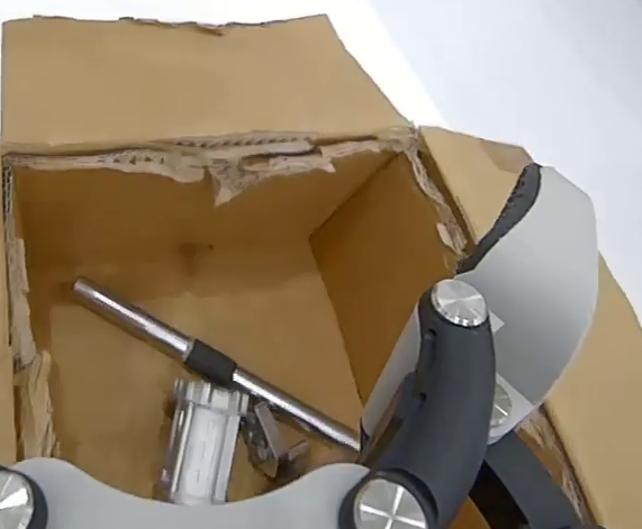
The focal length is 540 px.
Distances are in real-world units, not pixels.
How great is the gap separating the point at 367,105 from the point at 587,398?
0.19 m

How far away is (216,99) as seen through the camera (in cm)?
28.6

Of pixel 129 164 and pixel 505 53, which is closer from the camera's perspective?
pixel 129 164

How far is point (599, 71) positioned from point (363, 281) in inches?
74.76

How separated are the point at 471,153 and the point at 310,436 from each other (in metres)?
0.21

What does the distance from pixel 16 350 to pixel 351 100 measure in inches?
8.68

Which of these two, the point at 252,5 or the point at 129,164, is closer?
the point at 129,164

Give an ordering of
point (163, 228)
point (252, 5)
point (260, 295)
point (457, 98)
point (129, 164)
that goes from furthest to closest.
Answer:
point (457, 98) > point (252, 5) > point (260, 295) > point (163, 228) > point (129, 164)

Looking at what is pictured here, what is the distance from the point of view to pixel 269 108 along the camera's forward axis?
0.962 feet

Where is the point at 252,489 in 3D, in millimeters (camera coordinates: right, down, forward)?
(-50, 143, 368)

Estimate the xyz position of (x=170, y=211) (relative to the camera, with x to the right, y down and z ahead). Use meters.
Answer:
(-0.094, -0.026, 0.311)

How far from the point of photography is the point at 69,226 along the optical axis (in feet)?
0.97

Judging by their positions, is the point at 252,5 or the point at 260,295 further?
the point at 252,5

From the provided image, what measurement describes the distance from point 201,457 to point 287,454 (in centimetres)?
6.7

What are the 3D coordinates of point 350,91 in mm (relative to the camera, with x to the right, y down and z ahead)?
(14, -100, 325)

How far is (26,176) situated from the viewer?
23.5 cm

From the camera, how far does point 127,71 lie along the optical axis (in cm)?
27.8

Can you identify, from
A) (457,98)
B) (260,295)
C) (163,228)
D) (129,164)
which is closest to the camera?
(129,164)

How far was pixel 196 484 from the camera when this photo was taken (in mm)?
323

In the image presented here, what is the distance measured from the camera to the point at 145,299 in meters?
0.38

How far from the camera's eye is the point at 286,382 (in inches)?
15.85

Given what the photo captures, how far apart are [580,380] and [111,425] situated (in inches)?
10.53

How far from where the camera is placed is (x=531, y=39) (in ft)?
6.12
